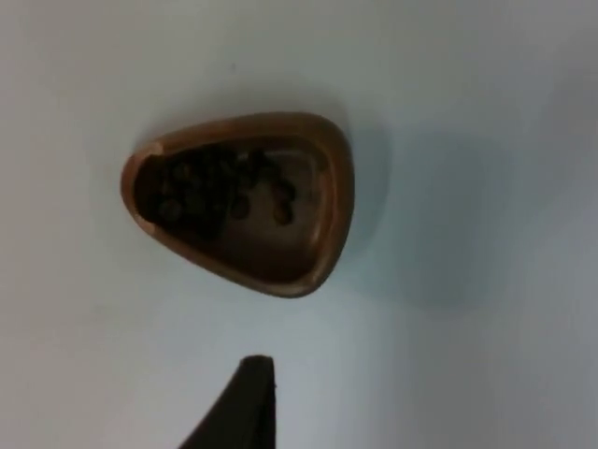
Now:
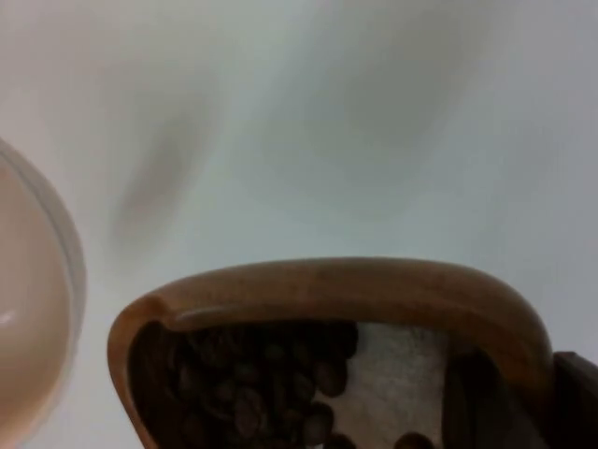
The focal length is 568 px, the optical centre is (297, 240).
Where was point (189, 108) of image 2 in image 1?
out of view
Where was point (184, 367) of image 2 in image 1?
moved
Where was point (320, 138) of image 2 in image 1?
[19, 84]
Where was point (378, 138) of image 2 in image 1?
[96, 57]
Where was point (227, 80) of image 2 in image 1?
out of view
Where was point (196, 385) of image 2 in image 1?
moved
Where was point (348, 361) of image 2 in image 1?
moved
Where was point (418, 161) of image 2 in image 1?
[160, 71]
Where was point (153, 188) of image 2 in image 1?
out of view
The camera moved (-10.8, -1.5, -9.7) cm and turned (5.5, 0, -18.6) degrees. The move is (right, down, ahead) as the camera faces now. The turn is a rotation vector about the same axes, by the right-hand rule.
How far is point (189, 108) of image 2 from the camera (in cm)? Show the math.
Same point in image 1: out of view, so can't triangulate
Depth ≈ 35.2 cm
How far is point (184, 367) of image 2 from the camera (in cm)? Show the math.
Same point in image 1: it moved, so can't triangulate
Depth ≈ 12.0 cm
